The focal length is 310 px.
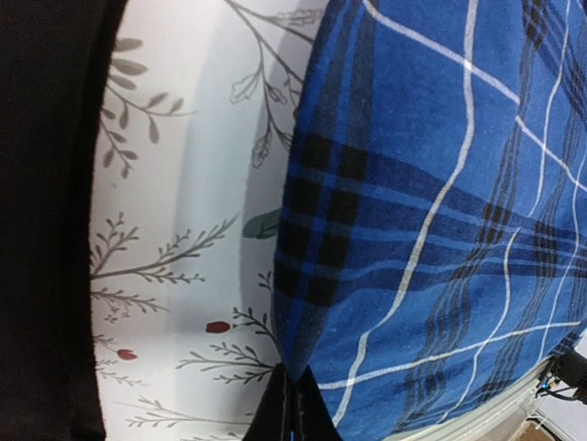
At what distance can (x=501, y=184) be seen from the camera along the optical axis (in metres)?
0.121

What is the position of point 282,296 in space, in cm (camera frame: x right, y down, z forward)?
(-0.3, 2.6, 10.1)

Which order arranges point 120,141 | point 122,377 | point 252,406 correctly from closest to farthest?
point 120,141 < point 122,377 < point 252,406

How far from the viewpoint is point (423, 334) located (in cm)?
13.3

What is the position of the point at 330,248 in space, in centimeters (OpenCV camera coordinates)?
(1.3, 1.0, 10.1)

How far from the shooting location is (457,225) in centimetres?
11.7

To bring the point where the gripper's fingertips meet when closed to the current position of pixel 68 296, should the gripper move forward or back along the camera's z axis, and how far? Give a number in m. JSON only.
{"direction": "back", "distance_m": 0.019}

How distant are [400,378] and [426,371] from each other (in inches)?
0.83

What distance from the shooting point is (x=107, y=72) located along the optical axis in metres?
0.068

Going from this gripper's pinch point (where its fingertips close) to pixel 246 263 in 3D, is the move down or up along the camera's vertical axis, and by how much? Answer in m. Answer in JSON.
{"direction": "up", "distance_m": 0.036}

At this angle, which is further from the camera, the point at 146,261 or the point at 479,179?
the point at 479,179

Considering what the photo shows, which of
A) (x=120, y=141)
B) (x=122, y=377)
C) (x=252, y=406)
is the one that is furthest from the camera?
(x=252, y=406)

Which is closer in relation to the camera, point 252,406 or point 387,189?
point 387,189

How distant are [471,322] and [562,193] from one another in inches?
4.36

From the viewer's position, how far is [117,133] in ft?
0.247

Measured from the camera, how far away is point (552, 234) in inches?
6.37

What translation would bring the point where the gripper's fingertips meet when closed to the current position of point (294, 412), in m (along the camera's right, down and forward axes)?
(0.001, 0.001, -0.020)

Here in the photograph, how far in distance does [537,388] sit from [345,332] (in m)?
0.568

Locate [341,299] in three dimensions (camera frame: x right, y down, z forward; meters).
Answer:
(0.018, 0.029, 0.108)

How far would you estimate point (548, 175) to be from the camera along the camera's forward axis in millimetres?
140

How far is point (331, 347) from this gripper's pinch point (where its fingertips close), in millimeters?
27

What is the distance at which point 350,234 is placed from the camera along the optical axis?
10.2cm

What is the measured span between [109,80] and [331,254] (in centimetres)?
8.6

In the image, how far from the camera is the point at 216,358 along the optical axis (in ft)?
0.362

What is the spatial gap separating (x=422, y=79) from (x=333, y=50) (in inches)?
1.30

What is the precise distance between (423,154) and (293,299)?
2.62 inches

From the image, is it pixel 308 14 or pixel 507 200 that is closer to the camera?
pixel 308 14
